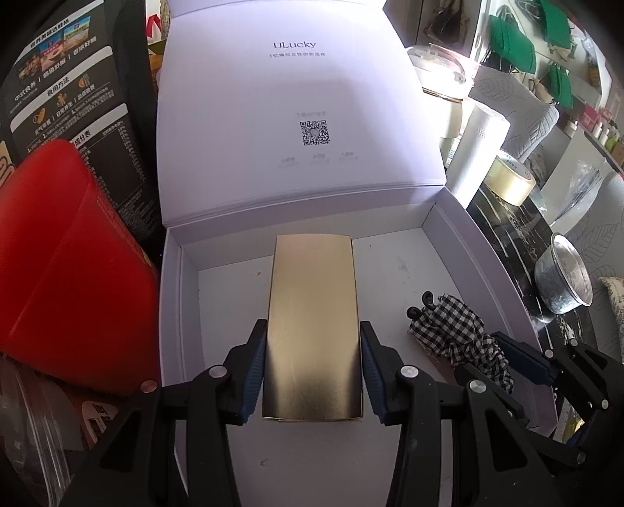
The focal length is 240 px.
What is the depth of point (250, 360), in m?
0.086
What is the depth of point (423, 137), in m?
0.164
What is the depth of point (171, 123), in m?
0.126
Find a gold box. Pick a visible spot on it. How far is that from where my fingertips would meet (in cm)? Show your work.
Where the fingertips would meet: at (310, 326), depth ≈ 13.1 cm
Gold box: at (312, 367), depth ≈ 10.0 cm
Ahead = object depth − fingertip depth = 10.0 − 13.1 = -3.1 cm
Right of the fingertips ≈ 0.1 cm
Down from the fingertips ≈ 1.1 cm
Straight-line distance = √(ahead² + right² + down²) = √((-3.1)² + 0.1² + 1.1²) = 3.3 cm
